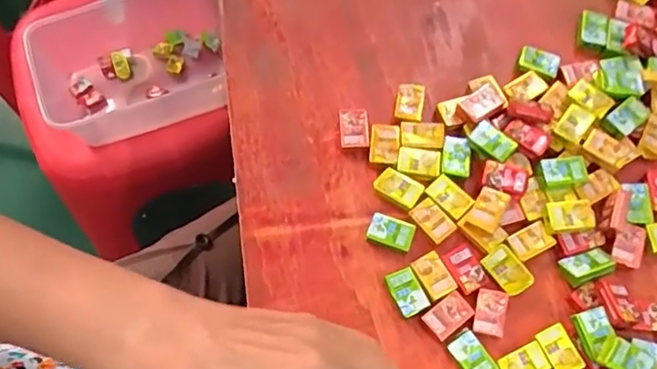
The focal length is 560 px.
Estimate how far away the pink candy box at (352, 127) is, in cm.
33.6
